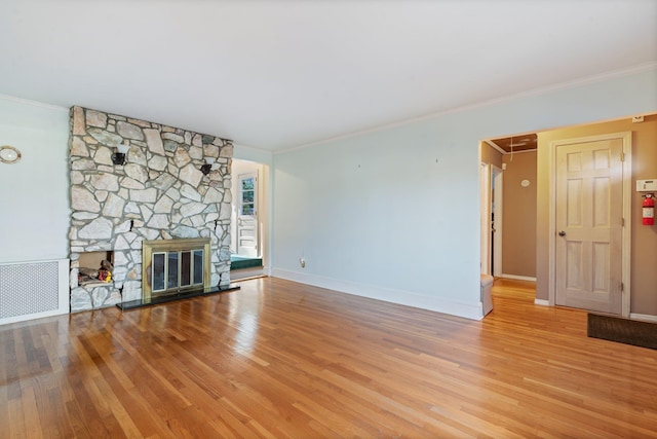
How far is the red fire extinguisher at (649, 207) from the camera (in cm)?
350.6
